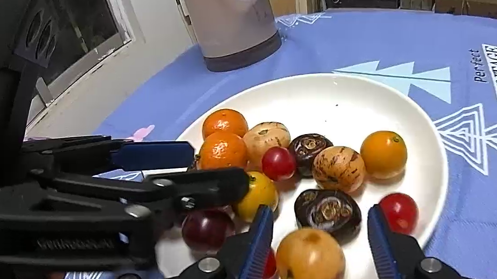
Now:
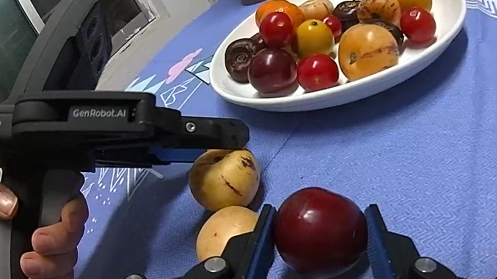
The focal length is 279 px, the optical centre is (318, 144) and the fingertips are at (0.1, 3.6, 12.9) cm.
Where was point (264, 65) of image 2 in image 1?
[198, 228]
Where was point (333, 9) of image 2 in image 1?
[288, 144]
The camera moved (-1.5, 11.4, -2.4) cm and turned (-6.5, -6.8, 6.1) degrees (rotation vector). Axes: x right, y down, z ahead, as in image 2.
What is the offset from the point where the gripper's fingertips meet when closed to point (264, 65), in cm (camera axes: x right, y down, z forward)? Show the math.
Match in image 1: (198, 228)
Lens distortion: too large to triangulate
Depth: about 21.2 cm
Right of the camera: about -4.3 cm
Down from the camera: about -6.2 cm
Offset = (right, down, depth) - fingertips = (-4.3, -6.2, 21.2) - (0.1, 3.6, 12.9) = (-4.4, -9.8, 8.3) cm
Between the fingers? no
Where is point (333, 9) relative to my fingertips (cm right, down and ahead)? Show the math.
Match in image 1: (288, 144)
Lens distortion: too large to triangulate
Depth: about 26.8 cm
Right of the camera: about 1.5 cm
Down from the camera: about -14.1 cm
Offset = (right, down, depth) - fingertips = (1.5, -14.1, 26.8) - (0.1, 3.6, 12.9) = (1.4, -17.7, 13.9) cm
Between the fingers? no
